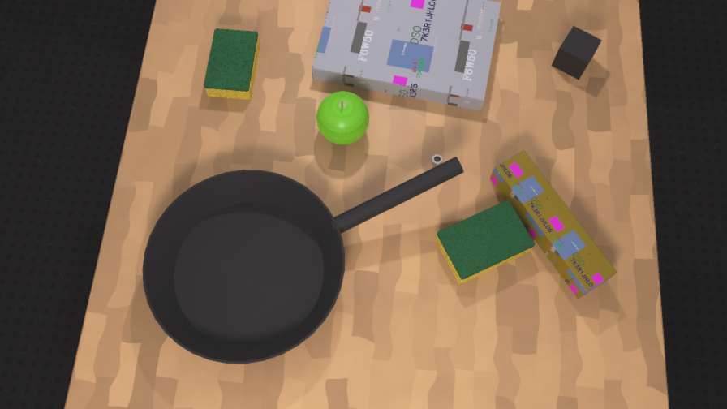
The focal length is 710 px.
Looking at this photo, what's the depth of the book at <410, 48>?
0.979 metres
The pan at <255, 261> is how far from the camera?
0.892 metres
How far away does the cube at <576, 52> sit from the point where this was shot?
0.960 metres
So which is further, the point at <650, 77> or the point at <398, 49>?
the point at <650, 77>
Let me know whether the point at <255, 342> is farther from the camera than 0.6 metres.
yes
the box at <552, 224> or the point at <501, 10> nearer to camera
the box at <552, 224>
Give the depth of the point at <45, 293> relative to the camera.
1.791 metres
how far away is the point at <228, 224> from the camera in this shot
0.909 metres
